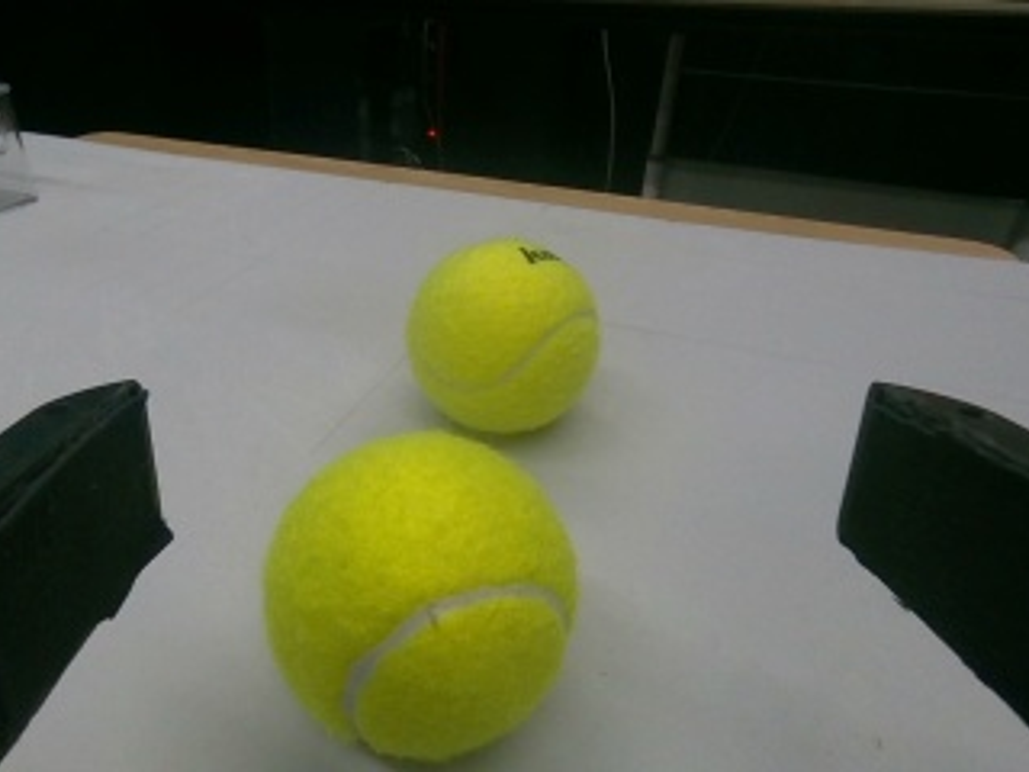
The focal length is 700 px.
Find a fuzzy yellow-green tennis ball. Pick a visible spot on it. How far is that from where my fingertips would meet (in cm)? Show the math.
Where the fingertips would meet: at (494, 426), depth ≈ 11.2 cm
Fuzzy yellow-green tennis ball: at (419, 561), depth ≈ 12.2 cm
Forward = object depth - fingertip depth = 12.2 - 11.2 = 1.0 cm
Right of the fingertips ≈ -1.2 cm
Down from the fingertips ≈ 2.4 cm
Straight-line distance = √(forward² + right² + down²) = √(1.0² + (-1.2)² + 2.4²) = 2.9 cm
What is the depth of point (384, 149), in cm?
190.6
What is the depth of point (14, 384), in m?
0.281
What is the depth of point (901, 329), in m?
0.315
